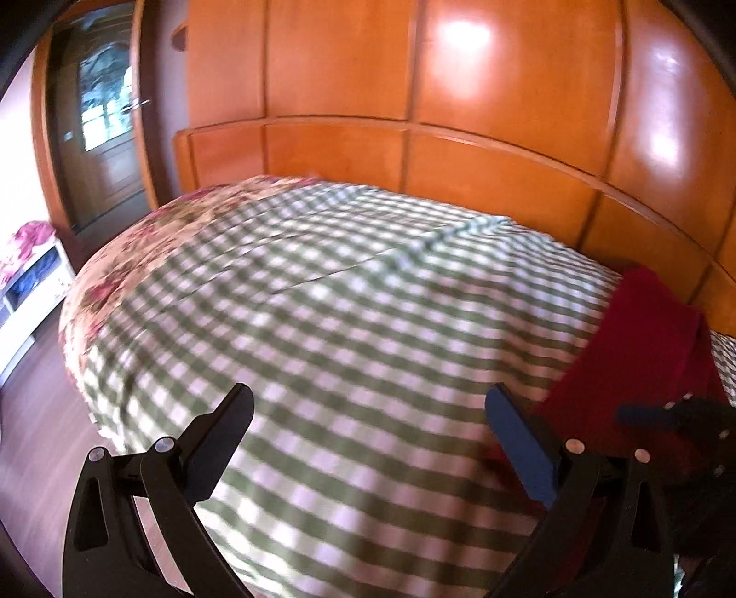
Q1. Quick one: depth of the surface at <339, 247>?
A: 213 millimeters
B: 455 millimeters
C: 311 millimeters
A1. C

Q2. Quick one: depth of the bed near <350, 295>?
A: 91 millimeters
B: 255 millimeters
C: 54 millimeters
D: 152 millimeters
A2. B

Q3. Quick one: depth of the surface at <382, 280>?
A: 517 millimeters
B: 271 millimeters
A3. B

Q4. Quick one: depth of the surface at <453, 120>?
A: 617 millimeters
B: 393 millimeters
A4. B

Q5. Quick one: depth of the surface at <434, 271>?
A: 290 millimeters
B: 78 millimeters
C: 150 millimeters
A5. A

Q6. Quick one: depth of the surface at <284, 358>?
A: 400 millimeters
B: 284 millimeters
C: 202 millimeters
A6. C

